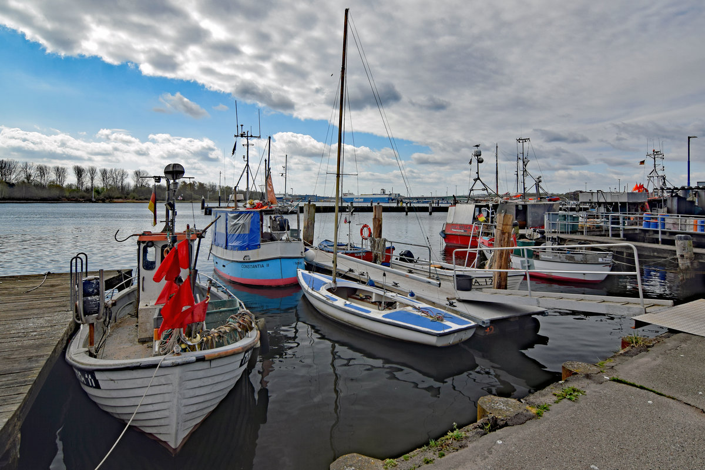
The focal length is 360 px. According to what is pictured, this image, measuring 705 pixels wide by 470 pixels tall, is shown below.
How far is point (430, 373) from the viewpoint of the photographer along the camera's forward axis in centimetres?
799

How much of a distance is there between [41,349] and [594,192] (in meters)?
51.9

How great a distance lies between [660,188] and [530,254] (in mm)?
29309

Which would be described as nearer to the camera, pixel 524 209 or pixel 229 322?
pixel 229 322

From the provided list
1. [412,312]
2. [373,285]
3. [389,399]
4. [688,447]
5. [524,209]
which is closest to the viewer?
[688,447]

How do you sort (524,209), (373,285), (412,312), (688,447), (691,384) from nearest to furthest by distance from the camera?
(688,447) < (691,384) < (412,312) < (373,285) < (524,209)

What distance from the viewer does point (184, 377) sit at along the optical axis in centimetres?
524

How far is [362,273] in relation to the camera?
1385 centimetres

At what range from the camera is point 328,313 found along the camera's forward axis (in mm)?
11445

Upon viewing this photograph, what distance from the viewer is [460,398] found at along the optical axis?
6.96m

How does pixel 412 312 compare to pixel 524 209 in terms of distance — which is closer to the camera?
pixel 412 312

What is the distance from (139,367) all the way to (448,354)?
21.8 feet

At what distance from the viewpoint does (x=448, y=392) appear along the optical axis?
718 centimetres

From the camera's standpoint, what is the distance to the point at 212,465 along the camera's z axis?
5332mm

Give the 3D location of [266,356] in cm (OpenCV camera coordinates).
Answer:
(-221, 313, 919)

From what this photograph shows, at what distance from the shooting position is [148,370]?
16.6 ft

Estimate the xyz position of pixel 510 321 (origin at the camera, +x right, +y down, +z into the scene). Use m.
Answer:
(4.24, 2.31, 9.59)

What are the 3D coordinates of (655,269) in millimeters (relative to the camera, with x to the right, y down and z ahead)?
(14533, 1649, 17188)

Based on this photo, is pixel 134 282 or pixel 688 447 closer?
pixel 688 447

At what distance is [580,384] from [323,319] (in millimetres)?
7896

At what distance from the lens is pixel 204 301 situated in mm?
6020

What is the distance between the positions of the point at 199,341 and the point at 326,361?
3.86 metres

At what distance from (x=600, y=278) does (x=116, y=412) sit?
61.2 ft
